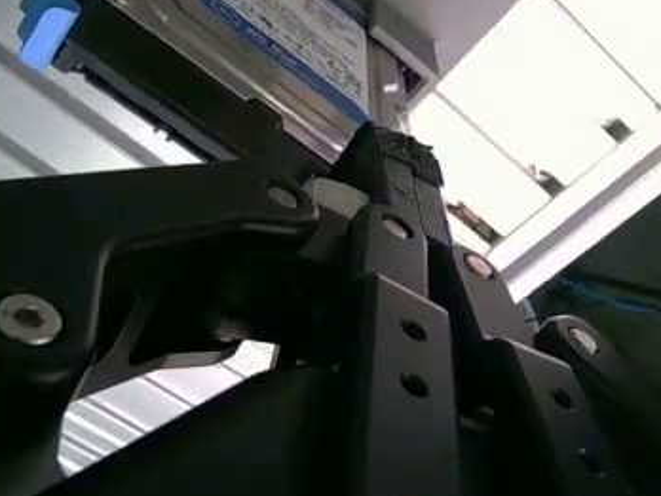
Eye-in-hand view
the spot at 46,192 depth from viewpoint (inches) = 4
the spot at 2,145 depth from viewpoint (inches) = 14
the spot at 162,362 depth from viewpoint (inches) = 4
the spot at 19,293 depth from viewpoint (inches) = 3
